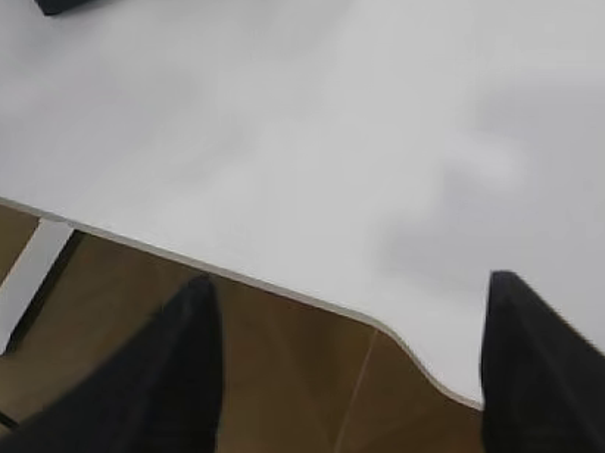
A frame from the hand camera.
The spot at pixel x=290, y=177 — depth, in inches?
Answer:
18.3 inches
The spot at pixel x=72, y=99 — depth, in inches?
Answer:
20.1 inches
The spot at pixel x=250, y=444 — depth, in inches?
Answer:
48.6 inches
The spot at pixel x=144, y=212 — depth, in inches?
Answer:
18.4 inches
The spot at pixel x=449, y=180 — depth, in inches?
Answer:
17.7 inches
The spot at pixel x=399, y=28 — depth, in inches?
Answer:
19.9 inches
